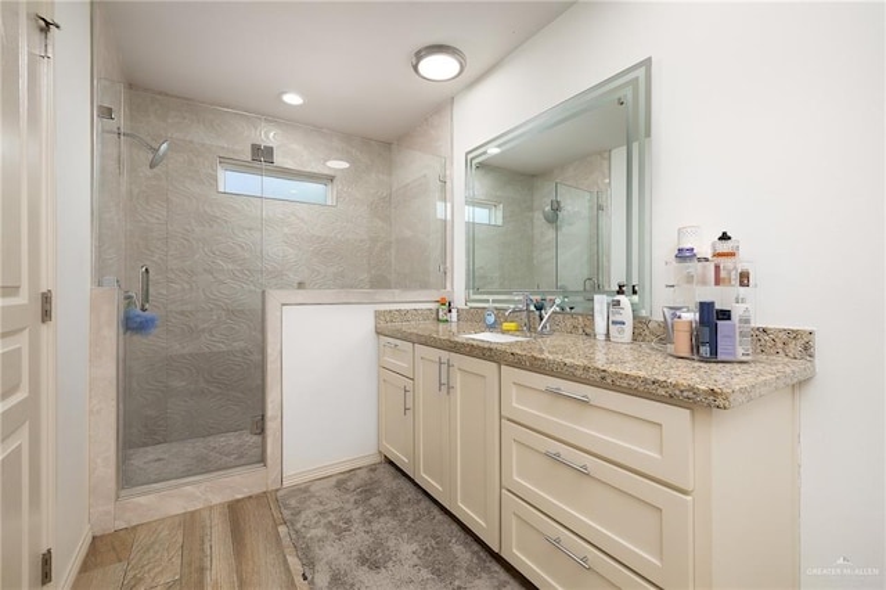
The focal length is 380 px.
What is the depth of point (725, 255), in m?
1.241
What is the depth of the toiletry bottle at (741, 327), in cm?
111.9
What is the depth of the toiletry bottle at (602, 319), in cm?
164.4
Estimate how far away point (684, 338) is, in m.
1.199
